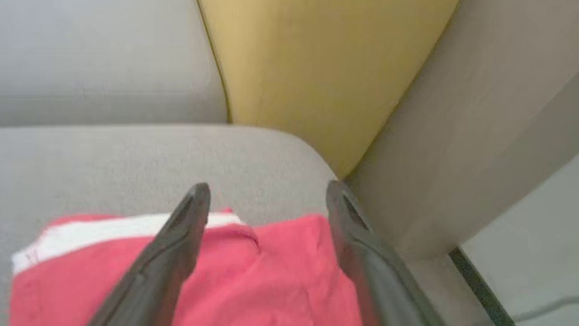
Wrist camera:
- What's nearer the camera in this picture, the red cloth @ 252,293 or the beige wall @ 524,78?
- the red cloth
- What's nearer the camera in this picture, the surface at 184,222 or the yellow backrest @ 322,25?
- the surface at 184,222
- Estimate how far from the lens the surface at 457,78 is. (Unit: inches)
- 19.7 in
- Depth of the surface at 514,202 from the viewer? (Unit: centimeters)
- 65.1 cm
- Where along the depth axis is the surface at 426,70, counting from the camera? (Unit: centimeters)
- 54.6 cm
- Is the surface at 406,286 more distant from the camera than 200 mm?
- no
